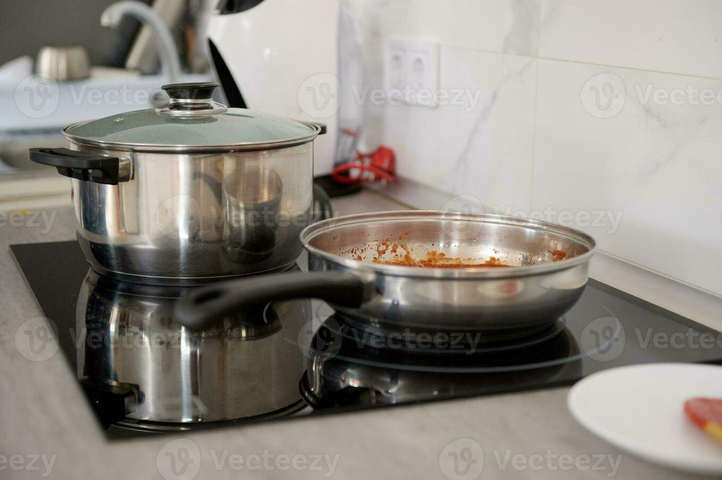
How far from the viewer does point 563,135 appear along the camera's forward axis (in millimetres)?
861

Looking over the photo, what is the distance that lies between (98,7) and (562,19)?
1.69m

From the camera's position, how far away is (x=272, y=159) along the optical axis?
2.50 ft

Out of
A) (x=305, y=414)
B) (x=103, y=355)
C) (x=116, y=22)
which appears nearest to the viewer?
(x=305, y=414)

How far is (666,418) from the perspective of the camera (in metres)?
0.45

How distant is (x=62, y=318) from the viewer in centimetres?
70

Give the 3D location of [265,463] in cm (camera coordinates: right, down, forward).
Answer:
(-6, 13, 46)

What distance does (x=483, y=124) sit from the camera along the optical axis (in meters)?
1.01

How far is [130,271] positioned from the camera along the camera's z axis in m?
0.77

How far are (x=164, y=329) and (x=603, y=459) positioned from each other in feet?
1.26

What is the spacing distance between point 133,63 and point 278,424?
184 centimetres

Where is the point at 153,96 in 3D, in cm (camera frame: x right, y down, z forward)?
(-53, -37, 194)

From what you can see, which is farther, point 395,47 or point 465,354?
point 395,47

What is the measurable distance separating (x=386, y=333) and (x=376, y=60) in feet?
2.47

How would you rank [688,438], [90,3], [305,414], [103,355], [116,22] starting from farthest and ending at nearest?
[90,3] > [116,22] > [103,355] > [305,414] > [688,438]

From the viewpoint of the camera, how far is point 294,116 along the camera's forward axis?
1177 millimetres

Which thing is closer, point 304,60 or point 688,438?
point 688,438

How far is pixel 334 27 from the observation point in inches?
46.2

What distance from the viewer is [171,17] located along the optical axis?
7.36ft

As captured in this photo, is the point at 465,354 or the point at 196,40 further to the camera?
the point at 196,40

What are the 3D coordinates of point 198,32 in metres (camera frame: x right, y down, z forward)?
(-0.49, -0.62, 2.29)

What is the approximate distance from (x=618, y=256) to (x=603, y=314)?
0.40ft

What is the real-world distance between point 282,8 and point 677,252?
2.27 feet
